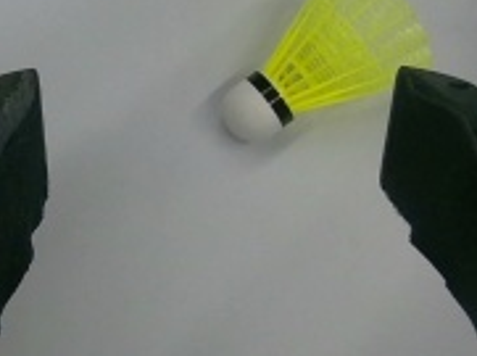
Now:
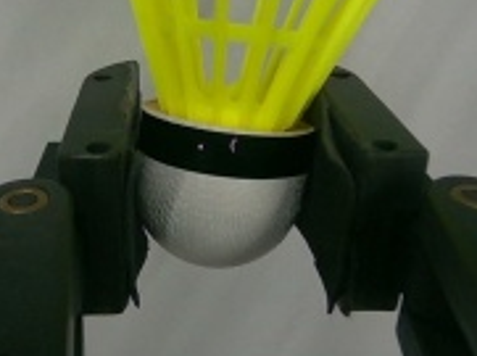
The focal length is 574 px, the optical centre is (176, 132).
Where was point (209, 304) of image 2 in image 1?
out of view
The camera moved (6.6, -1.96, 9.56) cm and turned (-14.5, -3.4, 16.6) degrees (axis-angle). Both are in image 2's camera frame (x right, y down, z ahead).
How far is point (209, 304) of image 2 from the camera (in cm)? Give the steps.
In image 1: out of view, so can't triangulate
Depth by eye ~ 14.5 cm
